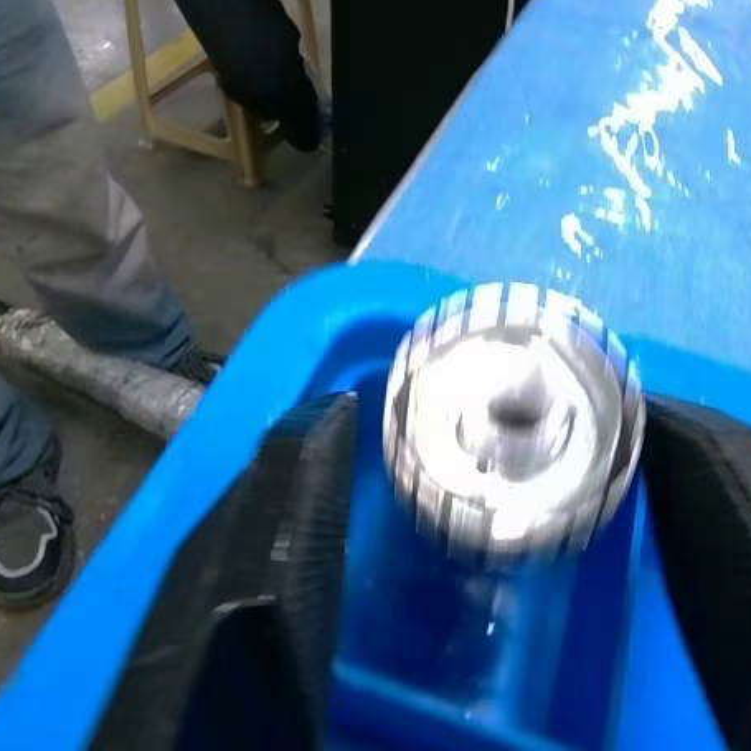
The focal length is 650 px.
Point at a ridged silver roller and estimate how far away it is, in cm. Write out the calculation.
Pixel: (515, 425)
Edges: (514, 284), (514, 553)
Apparent size = 553 - 284 = 269 px
Physical size ≈ 4.2 cm
Depth = focal length * physical size / apparent size = 650 * 4.2 / 269 = 10.1 cm
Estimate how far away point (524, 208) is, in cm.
23.2
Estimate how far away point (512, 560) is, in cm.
9.3
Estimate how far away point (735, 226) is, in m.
0.239
